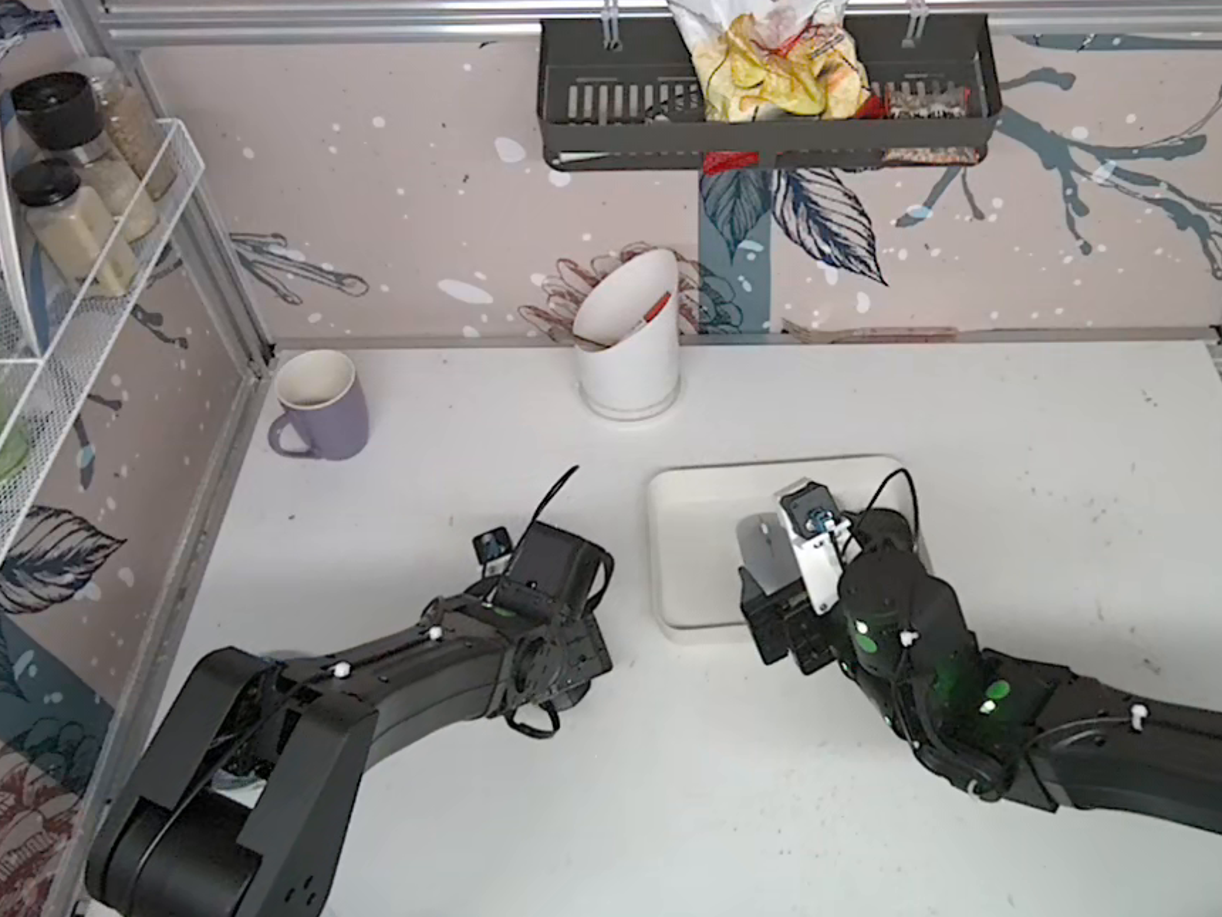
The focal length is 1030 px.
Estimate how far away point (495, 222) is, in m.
1.16
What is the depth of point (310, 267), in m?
1.19
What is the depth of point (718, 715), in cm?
92.7
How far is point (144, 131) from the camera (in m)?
0.88
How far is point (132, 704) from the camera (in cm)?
99.1
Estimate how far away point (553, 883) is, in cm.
83.4
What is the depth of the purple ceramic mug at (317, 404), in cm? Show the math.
Real size ≈ 11.5 cm
Edges: (317, 349), (317, 458)
Apparent size = 458 − 349 = 109 px
Depth = focal length × real size / apparent size = 1030 × 11.5 / 109 = 108.7 cm
